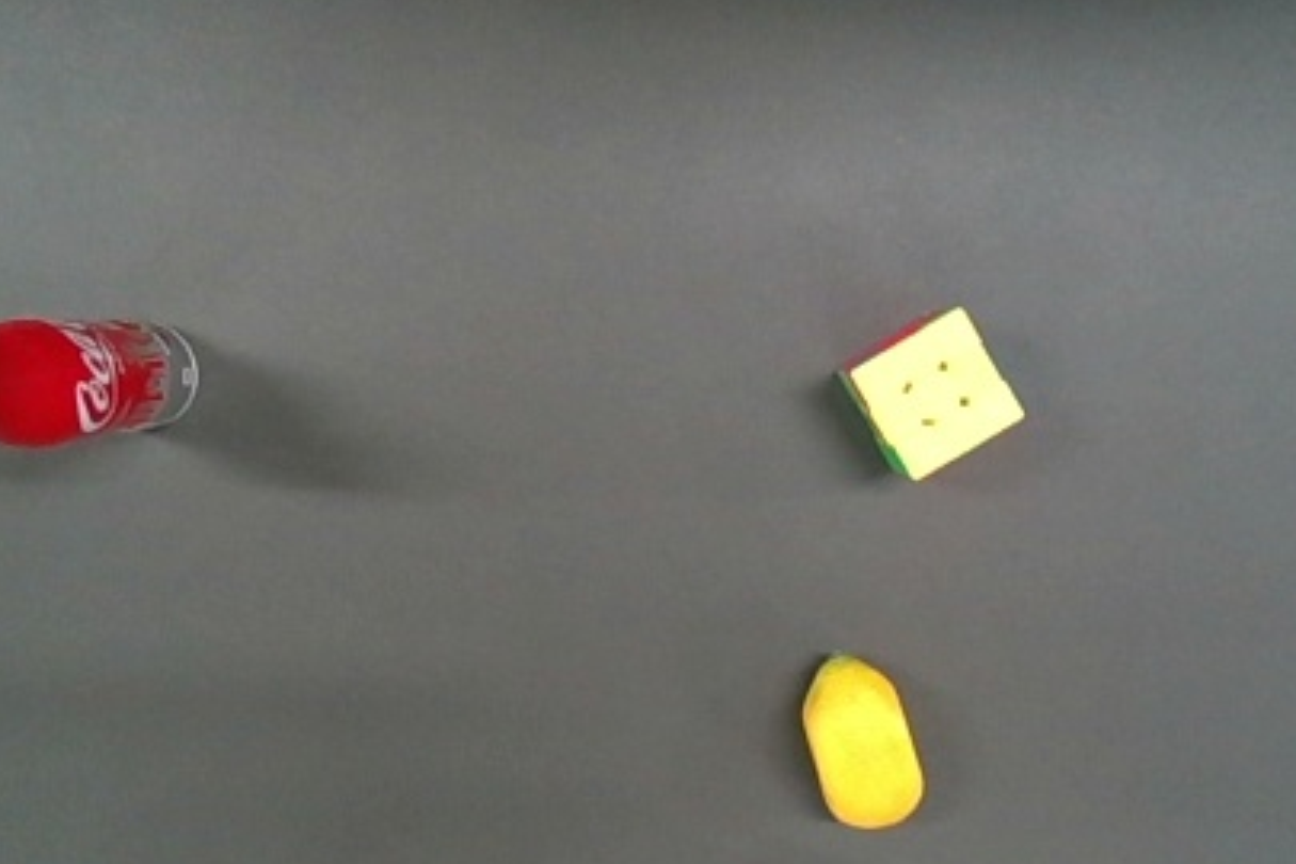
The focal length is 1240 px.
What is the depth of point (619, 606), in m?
0.600
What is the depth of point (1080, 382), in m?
0.584
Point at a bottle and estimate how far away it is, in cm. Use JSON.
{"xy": [33, 379], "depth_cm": 43.8}
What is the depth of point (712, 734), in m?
0.608
